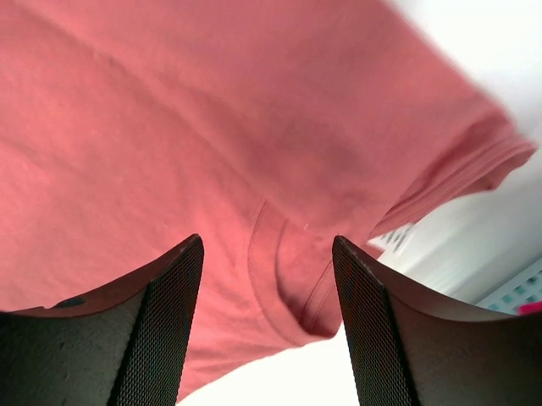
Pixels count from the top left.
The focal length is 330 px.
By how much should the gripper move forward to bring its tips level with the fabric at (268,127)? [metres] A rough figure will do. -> 0.08m.
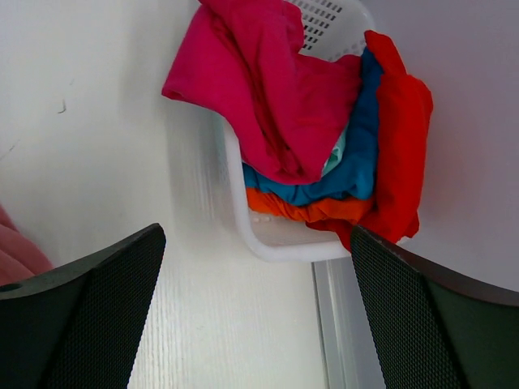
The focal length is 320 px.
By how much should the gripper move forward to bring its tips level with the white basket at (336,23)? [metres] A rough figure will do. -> 0.41m.
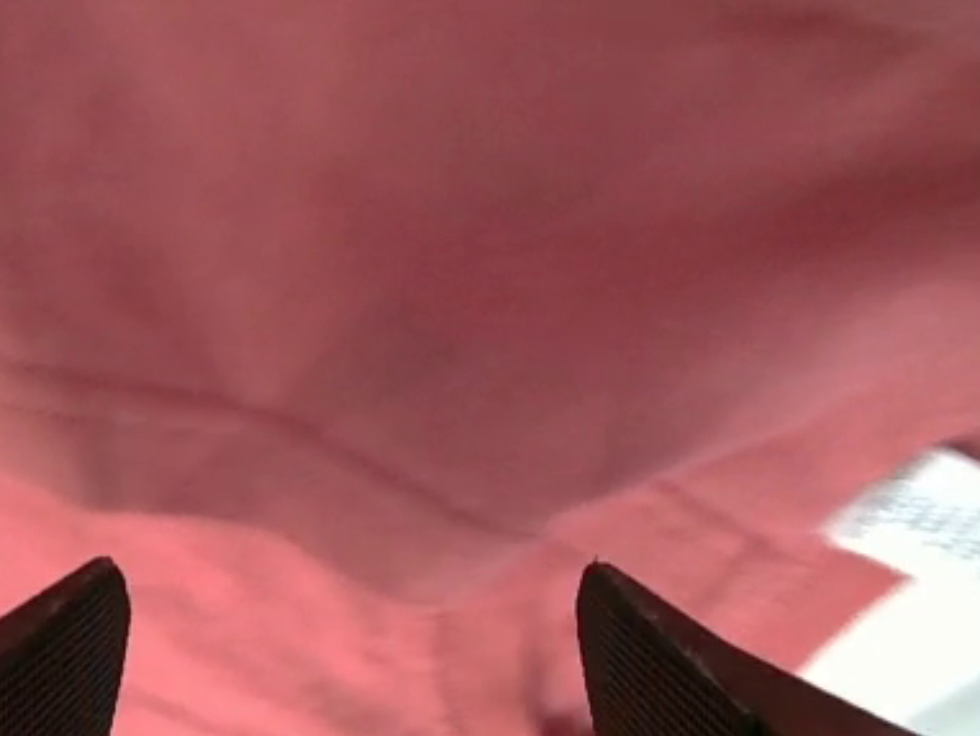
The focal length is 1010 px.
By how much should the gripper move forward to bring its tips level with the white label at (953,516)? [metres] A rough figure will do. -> 0.02m.
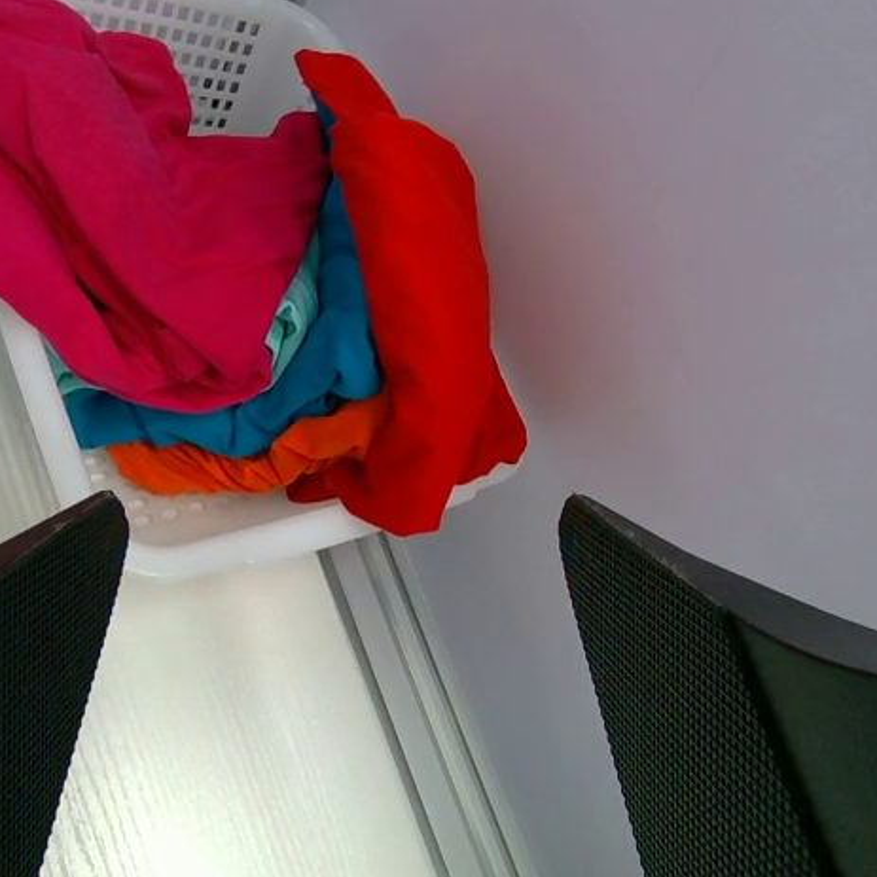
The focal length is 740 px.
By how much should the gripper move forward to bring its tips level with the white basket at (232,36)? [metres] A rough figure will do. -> 0.42m.
